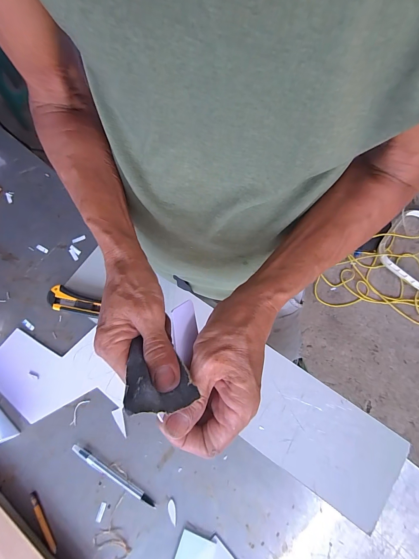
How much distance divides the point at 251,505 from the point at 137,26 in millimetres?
550

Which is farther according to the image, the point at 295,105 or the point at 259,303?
the point at 259,303

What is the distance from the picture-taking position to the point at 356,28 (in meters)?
0.15

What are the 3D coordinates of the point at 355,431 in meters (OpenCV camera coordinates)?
(0.222, 0.229, 0.433)

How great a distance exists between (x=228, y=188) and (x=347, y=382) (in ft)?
3.84

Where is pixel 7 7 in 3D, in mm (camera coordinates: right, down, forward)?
(-155, -208, 220)

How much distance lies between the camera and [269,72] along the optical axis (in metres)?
0.17

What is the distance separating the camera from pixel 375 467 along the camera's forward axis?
1.380ft

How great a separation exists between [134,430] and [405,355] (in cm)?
119.4

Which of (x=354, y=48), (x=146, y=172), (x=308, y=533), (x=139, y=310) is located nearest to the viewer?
(x=354, y=48)

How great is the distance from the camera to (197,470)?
1.427ft

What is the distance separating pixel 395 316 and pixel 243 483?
1.11 m

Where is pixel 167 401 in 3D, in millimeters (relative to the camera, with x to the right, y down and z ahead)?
(-30, 87, 205)

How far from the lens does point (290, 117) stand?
0.20 metres

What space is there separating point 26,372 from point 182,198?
0.41 metres

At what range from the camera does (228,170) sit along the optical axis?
25.8 centimetres

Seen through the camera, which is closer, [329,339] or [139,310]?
[139,310]

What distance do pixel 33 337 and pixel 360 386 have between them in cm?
118.7

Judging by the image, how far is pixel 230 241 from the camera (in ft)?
0.99

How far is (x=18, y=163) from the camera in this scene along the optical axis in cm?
60.9

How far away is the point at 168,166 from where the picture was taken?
278 mm

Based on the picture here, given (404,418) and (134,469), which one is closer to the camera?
(134,469)

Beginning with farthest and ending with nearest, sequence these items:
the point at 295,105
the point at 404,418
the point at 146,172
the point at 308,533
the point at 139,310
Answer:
the point at 404,418, the point at 308,533, the point at 146,172, the point at 139,310, the point at 295,105
